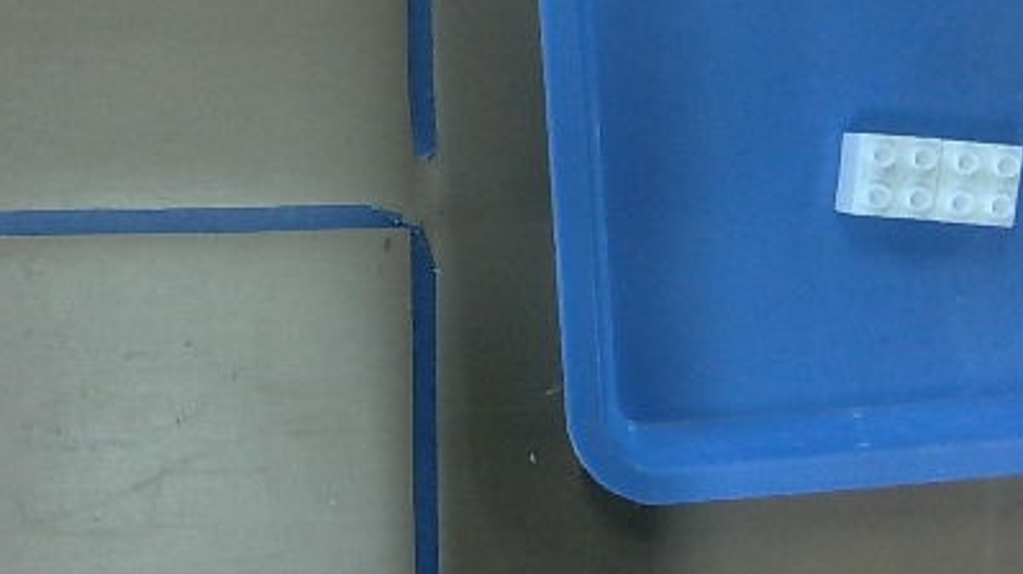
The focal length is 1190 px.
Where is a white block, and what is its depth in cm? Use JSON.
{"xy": [896, 175], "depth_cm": 46.5}
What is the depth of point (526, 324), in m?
0.489
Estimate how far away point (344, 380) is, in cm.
49.0
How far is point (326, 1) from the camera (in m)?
0.473
